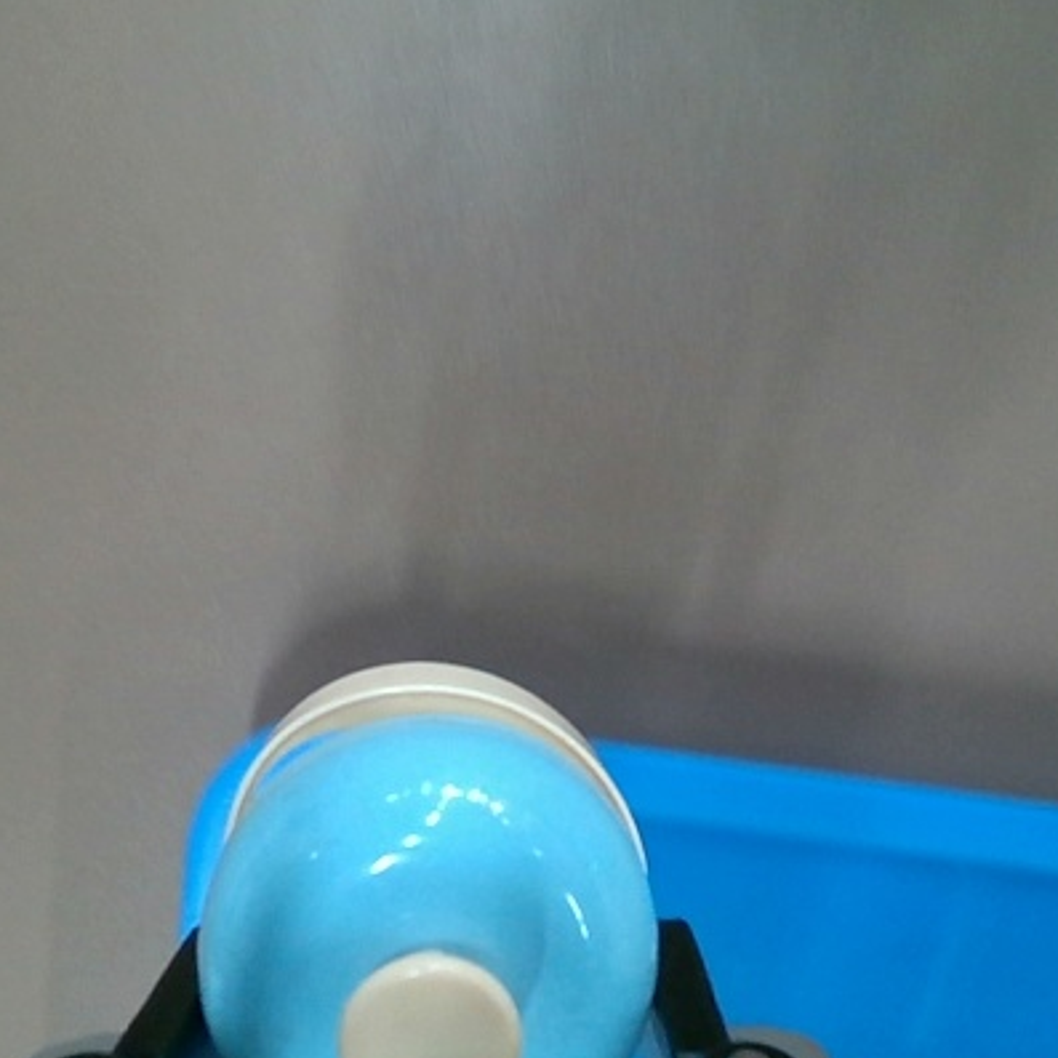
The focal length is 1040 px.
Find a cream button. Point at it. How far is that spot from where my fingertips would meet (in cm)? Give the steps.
Where the fingertips would meet: pixel (438, 966), depth ~ 16.4 cm
Cream button: pixel (422, 963), depth ~ 11.4 cm
Ahead = object depth - fingertip depth = 11.4 - 16.4 = -5.0 cm
Right of the fingertips ~ 0.1 cm
Down from the fingertips ~ -1.9 cm
Straight-line distance = sqrt(ahead**2 + right**2 + down**2) = sqrt((-5.0)**2 + 0.1**2 + (-1.9)**2) = 5.3 cm
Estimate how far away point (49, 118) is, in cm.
21.5
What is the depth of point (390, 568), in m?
0.233
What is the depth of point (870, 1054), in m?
0.251
